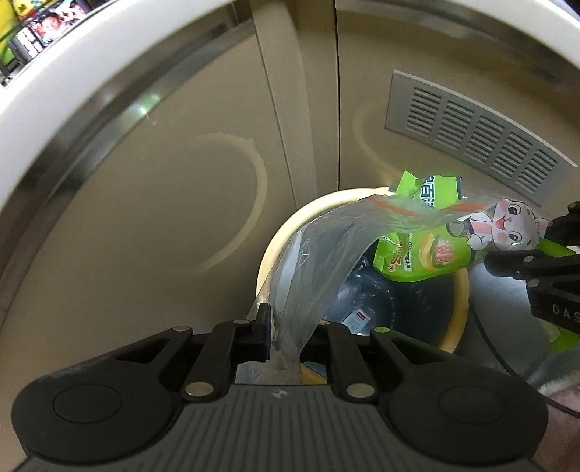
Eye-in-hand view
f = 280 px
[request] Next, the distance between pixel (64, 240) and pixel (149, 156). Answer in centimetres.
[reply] 8.4 centimeters
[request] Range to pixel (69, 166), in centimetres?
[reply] 12.0 centimeters
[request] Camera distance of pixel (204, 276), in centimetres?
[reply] 30.7 centimeters
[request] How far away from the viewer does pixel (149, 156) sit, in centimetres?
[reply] 17.5 centimeters
